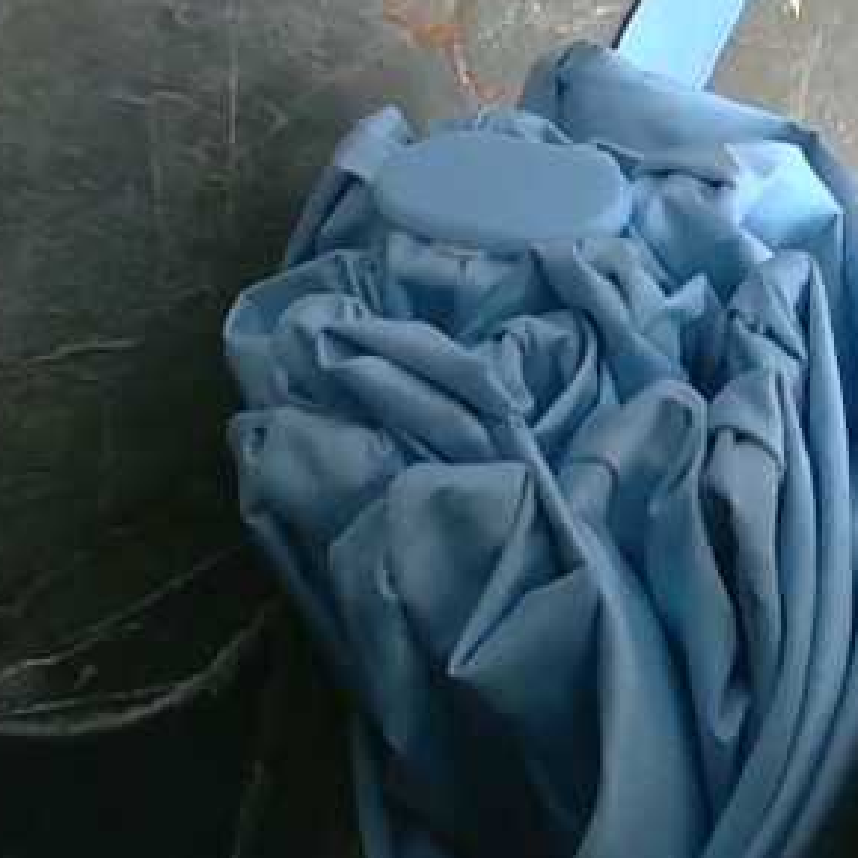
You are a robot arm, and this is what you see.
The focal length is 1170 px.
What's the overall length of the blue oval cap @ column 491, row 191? 22 mm
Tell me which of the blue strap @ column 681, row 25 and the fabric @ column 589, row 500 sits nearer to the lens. the fabric
